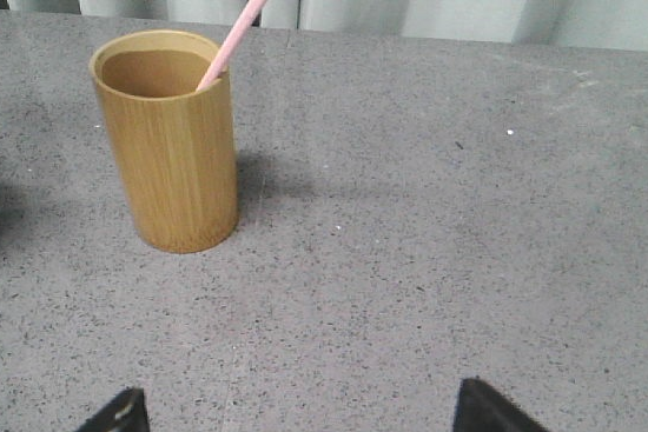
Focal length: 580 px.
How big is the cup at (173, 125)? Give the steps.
Actual size: about 14.7 cm
Endpoints: (147, 30), (208, 248)
Size in the image = sqrt((208 - 147)^2 + (248 - 30)^2) = 226 px
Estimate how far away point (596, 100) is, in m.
0.57
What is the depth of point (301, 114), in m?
0.54
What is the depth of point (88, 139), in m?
0.50
